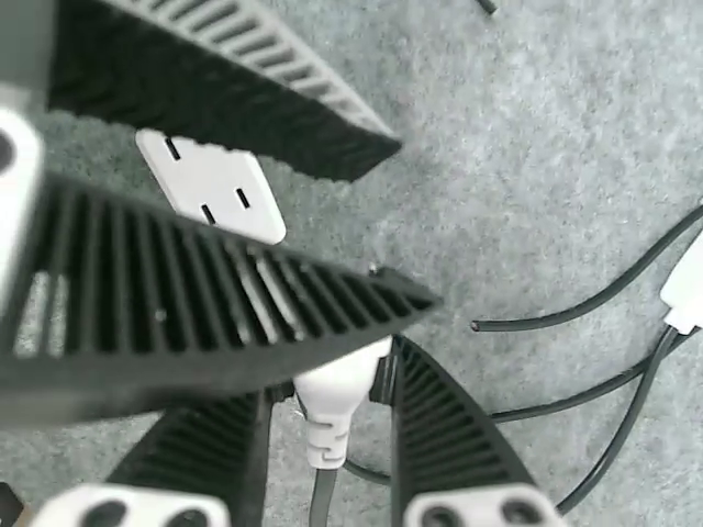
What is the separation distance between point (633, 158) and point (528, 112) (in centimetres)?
5.6

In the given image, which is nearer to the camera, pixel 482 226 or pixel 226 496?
pixel 226 496

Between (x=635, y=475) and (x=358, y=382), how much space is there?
0.236 m

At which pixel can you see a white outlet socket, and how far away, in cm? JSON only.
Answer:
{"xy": [214, 188], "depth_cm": 17.9}

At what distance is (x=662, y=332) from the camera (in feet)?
0.805

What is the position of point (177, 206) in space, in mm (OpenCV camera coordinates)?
(-60, -19, 178)

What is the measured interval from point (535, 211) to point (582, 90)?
2.03 inches

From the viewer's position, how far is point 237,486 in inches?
3.24

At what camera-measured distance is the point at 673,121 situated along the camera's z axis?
218 mm

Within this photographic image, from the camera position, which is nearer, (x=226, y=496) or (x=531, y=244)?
(x=226, y=496)

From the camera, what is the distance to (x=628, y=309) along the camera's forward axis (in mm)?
237

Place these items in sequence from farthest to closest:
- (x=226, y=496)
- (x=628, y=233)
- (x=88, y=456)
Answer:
(x=628, y=233) → (x=88, y=456) → (x=226, y=496)

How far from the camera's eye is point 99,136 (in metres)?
0.167

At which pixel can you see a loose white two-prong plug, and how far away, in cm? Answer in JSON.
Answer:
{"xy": [334, 396], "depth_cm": 11.4}

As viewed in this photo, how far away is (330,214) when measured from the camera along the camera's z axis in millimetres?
192

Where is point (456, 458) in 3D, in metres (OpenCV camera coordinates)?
(0.019, 0.035, 0.088)

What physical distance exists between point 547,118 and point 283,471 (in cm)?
18.4

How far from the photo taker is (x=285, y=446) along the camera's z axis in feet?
0.691

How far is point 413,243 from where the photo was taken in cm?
20.3
